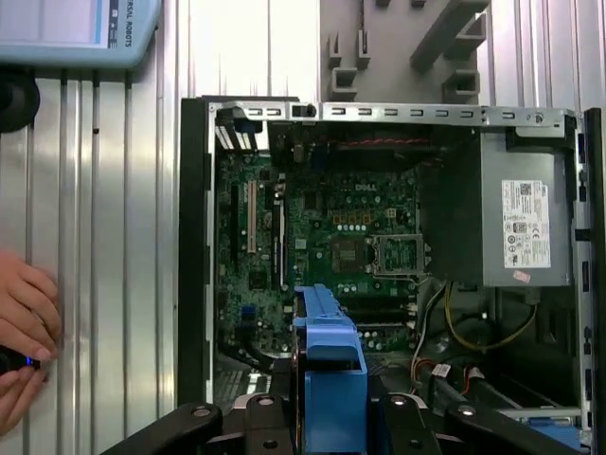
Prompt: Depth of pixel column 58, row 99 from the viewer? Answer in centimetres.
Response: 47.2 cm

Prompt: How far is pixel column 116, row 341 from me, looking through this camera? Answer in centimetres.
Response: 46.1 cm

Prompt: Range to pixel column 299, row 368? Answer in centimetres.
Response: 13.5 cm

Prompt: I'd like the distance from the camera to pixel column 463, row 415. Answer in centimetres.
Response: 10.5 cm

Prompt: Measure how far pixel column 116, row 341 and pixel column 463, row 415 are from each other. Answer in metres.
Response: 0.456 m

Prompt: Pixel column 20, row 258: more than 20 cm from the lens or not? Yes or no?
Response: yes

